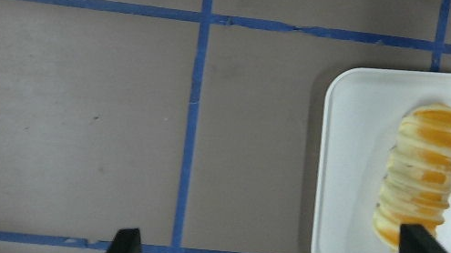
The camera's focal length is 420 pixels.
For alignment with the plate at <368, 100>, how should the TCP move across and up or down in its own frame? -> right 4.7 inches; up 0.5 inches
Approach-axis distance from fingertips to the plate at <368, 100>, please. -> about 10.8 inches
